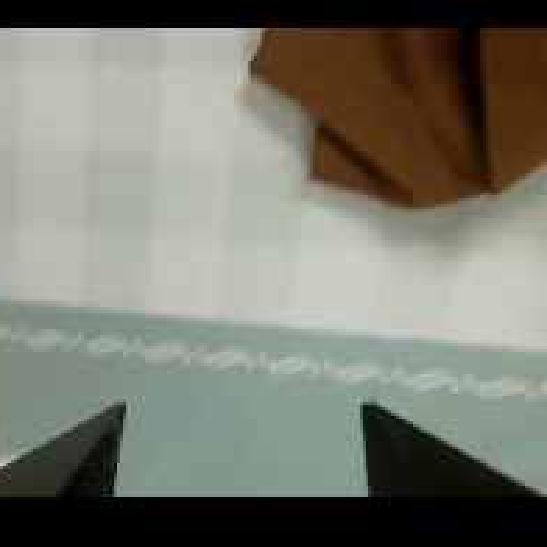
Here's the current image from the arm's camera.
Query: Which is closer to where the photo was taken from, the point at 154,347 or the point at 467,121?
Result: The point at 467,121.
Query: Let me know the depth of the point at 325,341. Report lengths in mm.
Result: 339 mm.
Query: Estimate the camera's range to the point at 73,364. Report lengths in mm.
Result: 362 mm.
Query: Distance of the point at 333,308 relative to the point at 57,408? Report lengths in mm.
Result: 172 mm.
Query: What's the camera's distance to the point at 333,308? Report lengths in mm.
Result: 336 mm.
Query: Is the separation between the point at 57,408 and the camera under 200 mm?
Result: No.
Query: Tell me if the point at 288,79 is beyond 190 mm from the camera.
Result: Yes.
